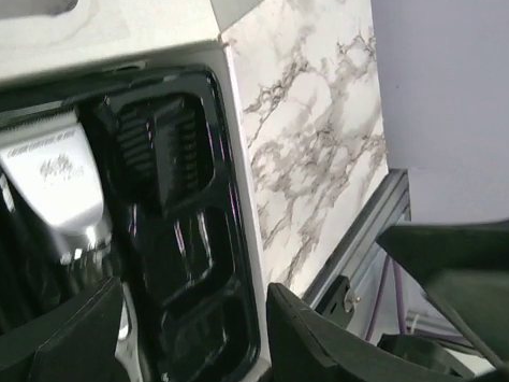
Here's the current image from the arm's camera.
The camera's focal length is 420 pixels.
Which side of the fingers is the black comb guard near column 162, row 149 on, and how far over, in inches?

Probably 0.6 inches left.

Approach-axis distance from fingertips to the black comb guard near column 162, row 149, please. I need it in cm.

Approx. 8.1 centimeters.

